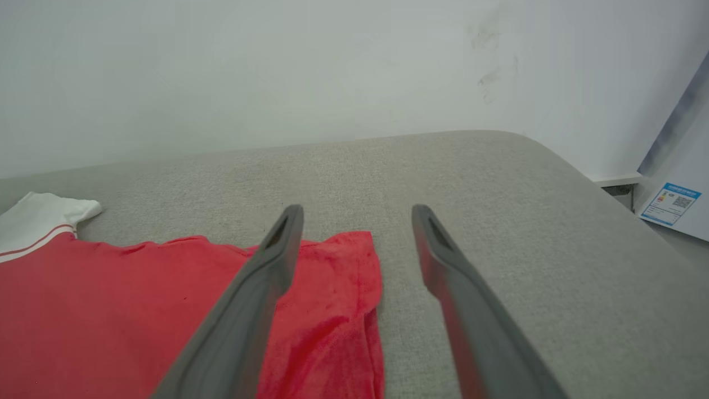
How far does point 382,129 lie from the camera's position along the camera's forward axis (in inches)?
23.51

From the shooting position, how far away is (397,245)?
0.228 meters

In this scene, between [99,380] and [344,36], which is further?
[344,36]

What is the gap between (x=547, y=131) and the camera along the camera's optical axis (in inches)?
25.11

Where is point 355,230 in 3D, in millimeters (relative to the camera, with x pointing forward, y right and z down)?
(242, 1, 27)

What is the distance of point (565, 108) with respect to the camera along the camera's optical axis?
60.4cm

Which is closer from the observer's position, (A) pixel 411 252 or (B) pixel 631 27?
(A) pixel 411 252

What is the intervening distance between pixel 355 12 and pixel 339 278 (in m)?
0.460

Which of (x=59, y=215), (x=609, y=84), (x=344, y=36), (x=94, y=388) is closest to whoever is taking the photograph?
(x=94, y=388)

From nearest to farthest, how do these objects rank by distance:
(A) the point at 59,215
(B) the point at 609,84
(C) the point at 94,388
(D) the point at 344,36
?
(C) the point at 94,388 < (A) the point at 59,215 < (D) the point at 344,36 < (B) the point at 609,84

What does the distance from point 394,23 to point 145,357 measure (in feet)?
1.802

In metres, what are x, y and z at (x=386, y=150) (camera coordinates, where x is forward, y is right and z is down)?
(0.369, 0.042, -0.066)

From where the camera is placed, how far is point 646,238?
23.4 centimetres

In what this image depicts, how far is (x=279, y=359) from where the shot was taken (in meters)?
0.154

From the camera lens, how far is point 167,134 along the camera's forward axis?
56.1cm

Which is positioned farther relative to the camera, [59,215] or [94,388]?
[59,215]

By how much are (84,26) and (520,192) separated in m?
0.708

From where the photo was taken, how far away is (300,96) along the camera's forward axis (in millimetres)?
538

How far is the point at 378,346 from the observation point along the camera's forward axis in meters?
0.163

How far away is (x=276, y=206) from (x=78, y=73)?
20.88 inches

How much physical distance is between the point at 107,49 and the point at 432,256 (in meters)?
0.657

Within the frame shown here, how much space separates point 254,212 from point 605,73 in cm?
75.0

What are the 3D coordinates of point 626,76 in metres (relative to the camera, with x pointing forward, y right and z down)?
(0.569, 0.591, -0.267)
